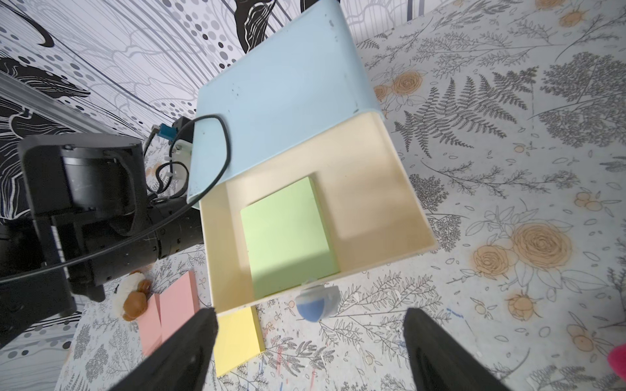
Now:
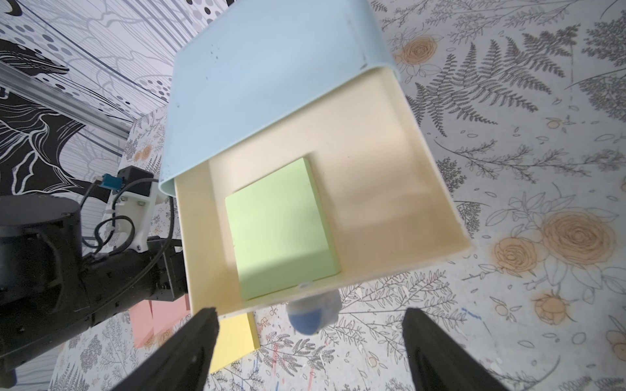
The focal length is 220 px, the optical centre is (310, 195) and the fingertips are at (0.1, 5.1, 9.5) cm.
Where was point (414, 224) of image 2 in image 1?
[397, 229]
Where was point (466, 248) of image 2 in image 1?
[433, 247]
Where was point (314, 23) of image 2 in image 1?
[318, 74]
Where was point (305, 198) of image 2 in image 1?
[309, 209]
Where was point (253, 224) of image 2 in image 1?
[264, 232]
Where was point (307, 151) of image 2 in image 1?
[311, 171]
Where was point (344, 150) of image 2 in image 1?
[342, 170]
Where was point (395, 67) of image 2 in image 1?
[381, 110]
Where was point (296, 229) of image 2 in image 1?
[301, 234]
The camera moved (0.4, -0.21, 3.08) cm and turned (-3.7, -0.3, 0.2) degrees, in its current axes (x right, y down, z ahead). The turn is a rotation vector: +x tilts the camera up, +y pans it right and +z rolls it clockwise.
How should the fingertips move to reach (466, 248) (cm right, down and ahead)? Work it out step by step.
Match in image 1: (433, 247)
Lens distortion: small
Corrected for the turn = (433, 247) rotated by (3.7, 0.3, -0.2) degrees = (433, 232)
Disparity in x = 433 − 466 = -33 px
Pixels from centre = 433 − 310 = 123 px
Depth = (focal length × move right − pixels from centre × move ahead) / disparity = (220 × 0.4 − 123 × 3.08) / (-33) = (88 − 378.84) / (-33) = -290.84 / (-33) = 8.8 cm
Right of the camera = (x − centre x) × depth / focal length = (466 − 310) × 8.8 / 220 = 6.2 cm
Down from the camera = (y − centre y) × depth / focal length = (248 − 195) × 8.8 / 220 = 2.1 cm
Offset = (right, down, depth) − fingertips = (6.2, 2.1, 8.8) − (0.1, 5.1, 9.5) = (6.1, -3.0, -0.7) cm
Between the fingers? no
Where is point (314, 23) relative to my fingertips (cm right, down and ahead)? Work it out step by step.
Match in image 1: (318, 74)
Lens distortion: small
Corrected for the turn = (318, 74) rotated by (3.7, 0.3, -0.2) degrees = (319, 55)
Disparity in y = 55 − 23 = 32 px
Pixels from centre = 55 − 195 = -140 px
Depth = (focal length × move down − pixels from centre × move ahead) / disparity = (220 × (-0.21) − (-140) × 3.08) / 32 = (-46.2 − (-431.2)) / 32 = 385 / 32 = 12.0 cm
Right of the camera ≈ 0.3 cm
Down from the camera ≈ -8.8 cm
Offset = (right, down, depth) − fingertips = (0.3, -8.8, 12.0) − (0.1, 5.1, 9.5) = (0.2, -13.9, 2.5) cm
Between the fingers? no
